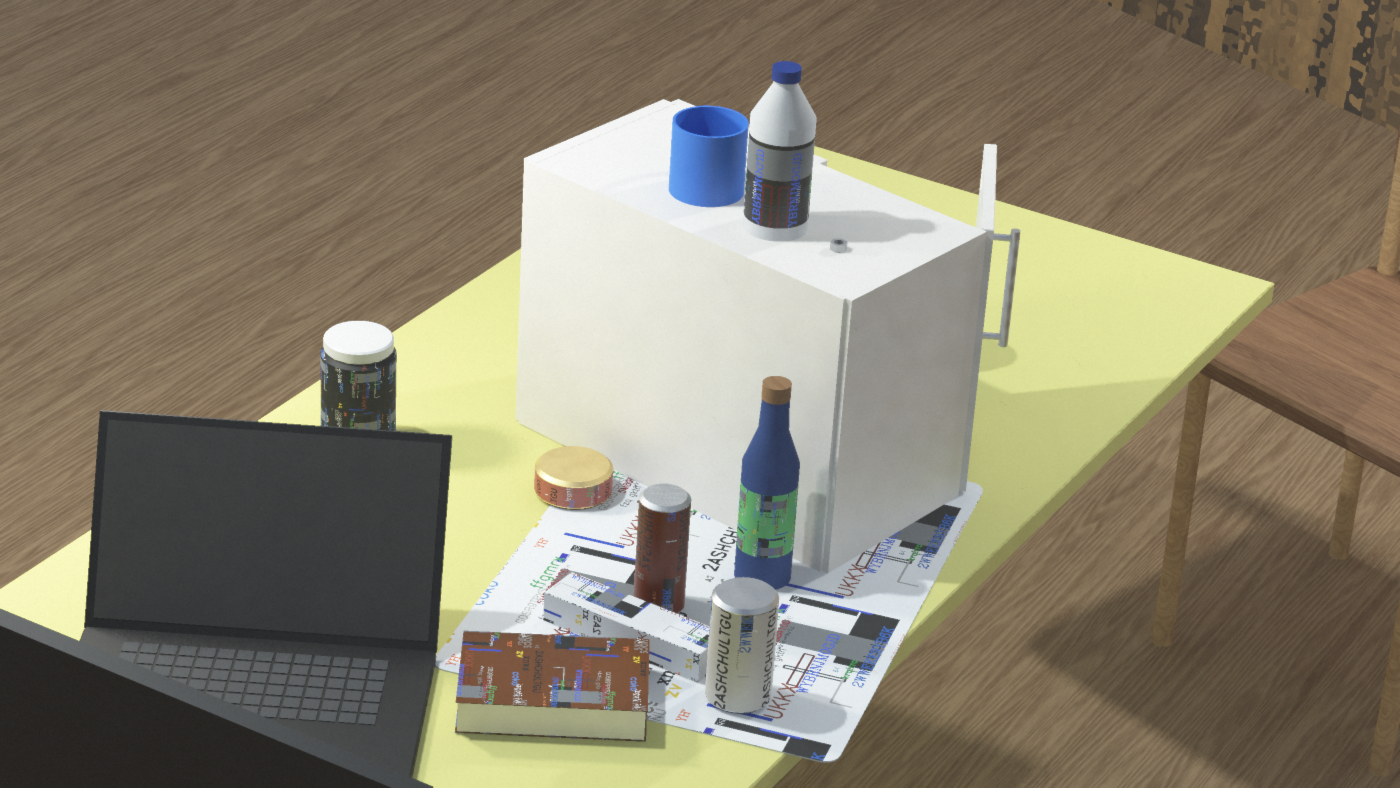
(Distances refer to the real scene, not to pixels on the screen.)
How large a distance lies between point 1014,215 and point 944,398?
2.549 ft

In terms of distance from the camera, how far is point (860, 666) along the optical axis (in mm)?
3440

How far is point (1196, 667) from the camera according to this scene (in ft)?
15.233

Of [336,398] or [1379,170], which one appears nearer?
[336,398]

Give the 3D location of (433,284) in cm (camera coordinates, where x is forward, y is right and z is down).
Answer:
(550.0, -42.9, -17.6)

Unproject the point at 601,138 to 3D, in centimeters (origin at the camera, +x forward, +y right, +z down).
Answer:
(373.8, -10.8, -28.0)

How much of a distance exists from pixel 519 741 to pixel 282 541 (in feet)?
1.064

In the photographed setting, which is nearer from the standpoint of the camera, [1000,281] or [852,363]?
[852,363]

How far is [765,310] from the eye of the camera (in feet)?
11.528

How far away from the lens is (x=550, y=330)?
374.4cm

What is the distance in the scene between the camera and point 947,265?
3552mm

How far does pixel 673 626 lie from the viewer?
342.2 centimetres

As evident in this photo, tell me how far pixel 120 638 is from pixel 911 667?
1.495m

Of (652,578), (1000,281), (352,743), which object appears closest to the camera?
(352,743)

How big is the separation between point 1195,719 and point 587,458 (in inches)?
47.06

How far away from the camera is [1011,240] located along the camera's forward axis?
12.470ft

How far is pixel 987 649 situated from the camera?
15.266 ft

